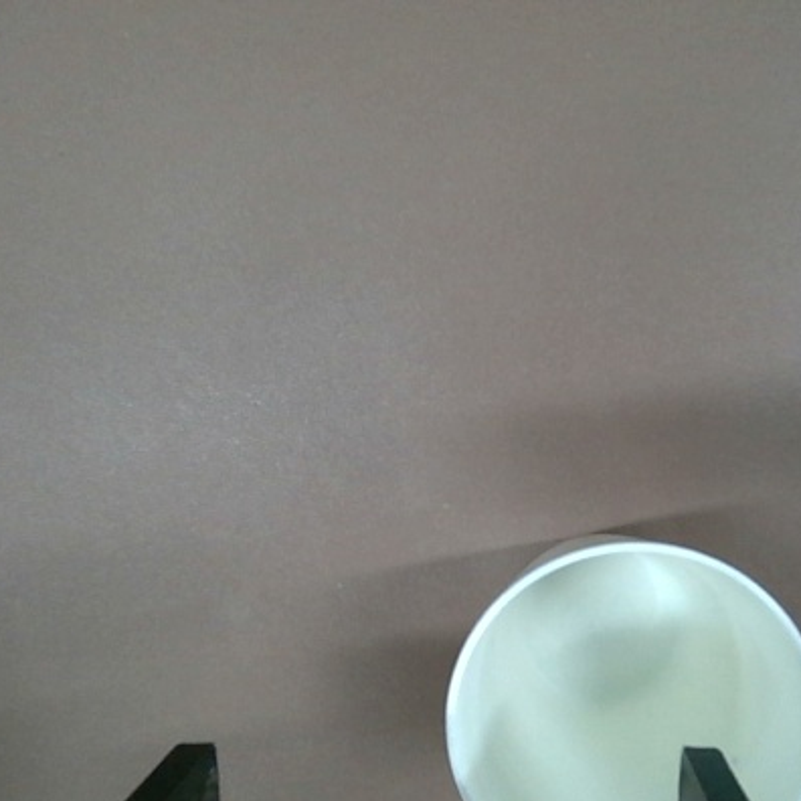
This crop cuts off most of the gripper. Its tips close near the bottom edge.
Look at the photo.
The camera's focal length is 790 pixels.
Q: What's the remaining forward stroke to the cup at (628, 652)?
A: Approx. 0.077 m.
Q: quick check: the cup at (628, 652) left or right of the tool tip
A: That's right.
